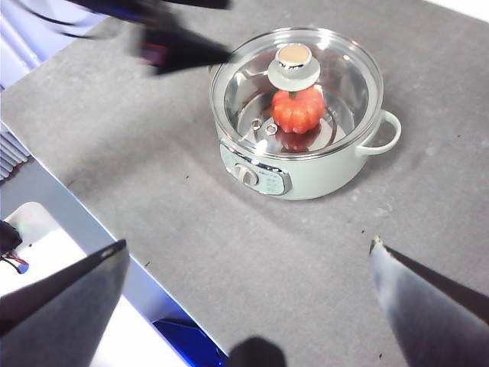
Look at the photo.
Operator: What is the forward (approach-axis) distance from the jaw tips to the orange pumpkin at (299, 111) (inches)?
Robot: 15.4in.
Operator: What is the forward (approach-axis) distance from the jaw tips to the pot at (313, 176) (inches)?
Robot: 12.6in.
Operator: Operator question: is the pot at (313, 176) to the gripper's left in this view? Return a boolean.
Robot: False
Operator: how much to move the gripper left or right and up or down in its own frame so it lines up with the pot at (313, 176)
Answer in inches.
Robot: 3.4in to the right, 3.4in down.
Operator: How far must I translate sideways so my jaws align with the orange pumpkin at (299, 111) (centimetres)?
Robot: 7.3cm to the right.
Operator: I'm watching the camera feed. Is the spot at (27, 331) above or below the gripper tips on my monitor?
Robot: Below.
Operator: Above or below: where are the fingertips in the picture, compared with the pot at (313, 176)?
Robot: Below.
